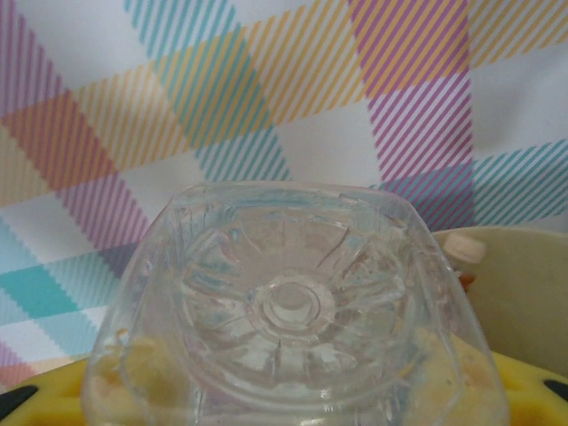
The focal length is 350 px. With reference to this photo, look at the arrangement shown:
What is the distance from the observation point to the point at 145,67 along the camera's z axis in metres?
0.309

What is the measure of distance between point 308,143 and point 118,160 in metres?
0.196

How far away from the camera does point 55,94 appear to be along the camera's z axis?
12.89 inches

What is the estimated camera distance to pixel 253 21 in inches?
11.17

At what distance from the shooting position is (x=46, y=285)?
0.468m

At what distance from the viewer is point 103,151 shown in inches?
14.00

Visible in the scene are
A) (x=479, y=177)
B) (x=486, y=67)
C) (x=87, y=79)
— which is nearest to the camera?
(x=486, y=67)

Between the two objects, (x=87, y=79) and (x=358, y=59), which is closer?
(x=358, y=59)

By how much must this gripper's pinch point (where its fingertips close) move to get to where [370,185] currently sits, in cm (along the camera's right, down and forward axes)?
(9.1, -6.5, 26.3)

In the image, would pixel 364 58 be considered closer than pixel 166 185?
Yes

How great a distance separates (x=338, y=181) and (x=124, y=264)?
28.6 cm

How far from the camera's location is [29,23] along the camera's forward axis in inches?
11.66

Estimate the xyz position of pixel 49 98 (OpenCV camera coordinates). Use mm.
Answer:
(-220, -110, 330)

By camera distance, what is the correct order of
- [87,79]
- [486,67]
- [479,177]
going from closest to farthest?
[486,67] → [87,79] → [479,177]

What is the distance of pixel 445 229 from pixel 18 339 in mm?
634

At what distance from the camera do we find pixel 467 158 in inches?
13.14

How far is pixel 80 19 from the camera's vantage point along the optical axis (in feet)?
0.957

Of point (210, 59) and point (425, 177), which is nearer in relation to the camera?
point (210, 59)

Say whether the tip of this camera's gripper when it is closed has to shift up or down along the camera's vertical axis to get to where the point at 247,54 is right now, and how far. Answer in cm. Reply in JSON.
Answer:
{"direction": "up", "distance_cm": 17.2}

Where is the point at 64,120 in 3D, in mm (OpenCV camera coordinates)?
(-212, -93, 340)

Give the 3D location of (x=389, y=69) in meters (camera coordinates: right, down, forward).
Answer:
(0.093, -0.123, 0.296)

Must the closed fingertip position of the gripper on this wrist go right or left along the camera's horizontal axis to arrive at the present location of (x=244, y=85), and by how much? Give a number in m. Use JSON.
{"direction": "left", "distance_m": 0.033}

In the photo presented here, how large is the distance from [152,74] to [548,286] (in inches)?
15.85

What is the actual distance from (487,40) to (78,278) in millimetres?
520

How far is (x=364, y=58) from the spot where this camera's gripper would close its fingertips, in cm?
27.0

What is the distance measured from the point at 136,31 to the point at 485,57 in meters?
0.294

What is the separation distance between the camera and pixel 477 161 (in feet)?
1.100
